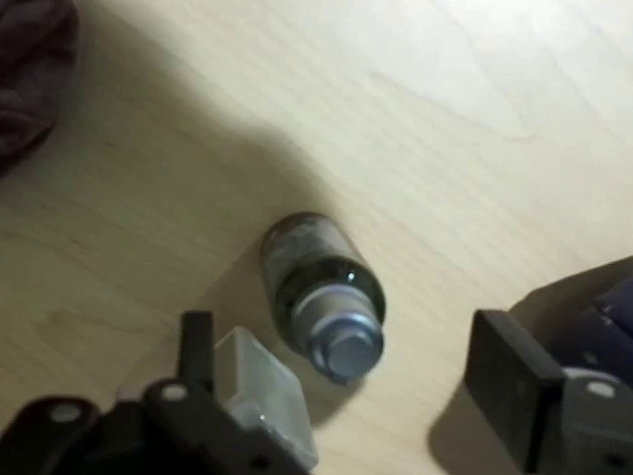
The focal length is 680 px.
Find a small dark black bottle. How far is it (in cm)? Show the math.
Position in the image: (324, 292)
Opposite edges: (277, 328), (367, 266)
Size in the image = sqrt((367 - 277)^2 + (328 - 266)^2) = 109 px
Real size ≈ 2.8 cm
Distance = focal length * real size / size in the image = 680 * 2.8 / 109 = 17.5 cm
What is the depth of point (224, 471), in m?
0.09
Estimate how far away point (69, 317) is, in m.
0.23
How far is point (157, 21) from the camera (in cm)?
20.1
